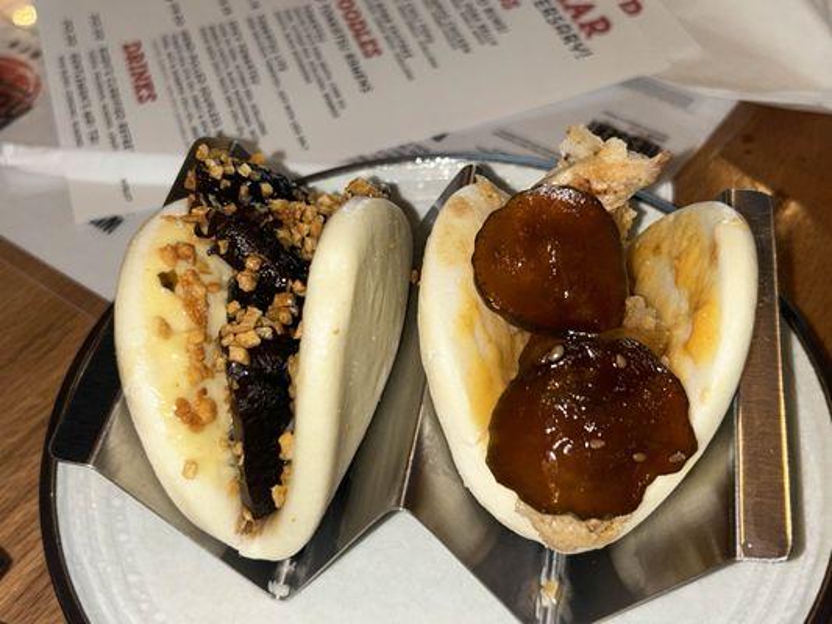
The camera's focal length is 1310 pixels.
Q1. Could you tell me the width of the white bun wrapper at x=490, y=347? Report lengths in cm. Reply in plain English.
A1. I'd say 8.0 cm.

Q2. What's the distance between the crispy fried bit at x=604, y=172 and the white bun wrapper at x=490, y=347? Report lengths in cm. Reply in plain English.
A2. Approximately 5.2 cm.

